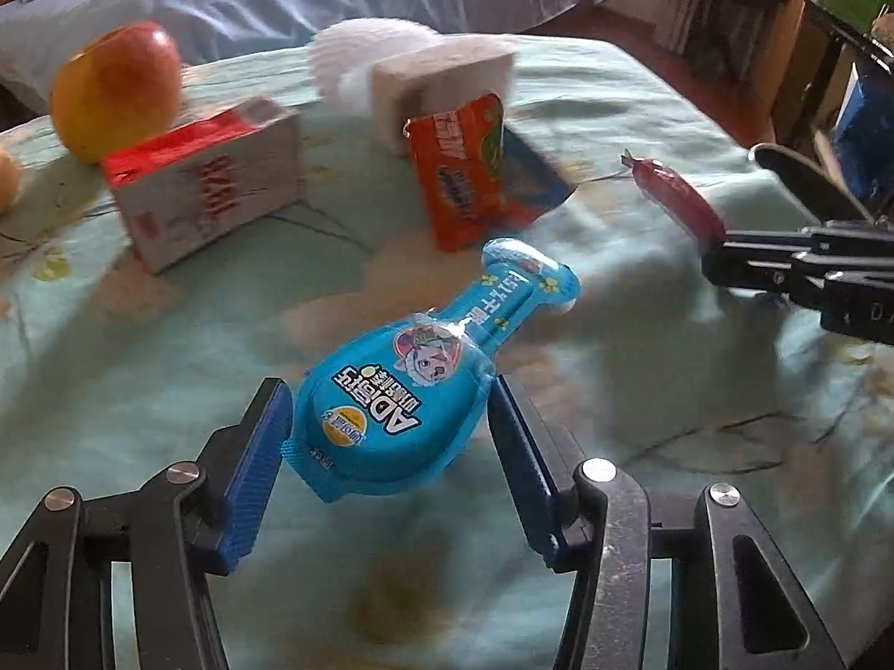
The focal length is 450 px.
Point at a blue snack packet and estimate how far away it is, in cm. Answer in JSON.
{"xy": [421, 392], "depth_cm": 10.8}
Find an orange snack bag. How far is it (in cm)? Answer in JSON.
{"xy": [465, 167], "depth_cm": 17.6}
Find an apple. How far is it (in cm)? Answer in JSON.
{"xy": [117, 102], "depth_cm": 20.1}
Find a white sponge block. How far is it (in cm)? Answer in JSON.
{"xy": [443, 88], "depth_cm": 20.6}
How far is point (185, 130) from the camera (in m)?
0.173
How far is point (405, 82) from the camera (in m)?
0.196
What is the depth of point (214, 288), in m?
0.172
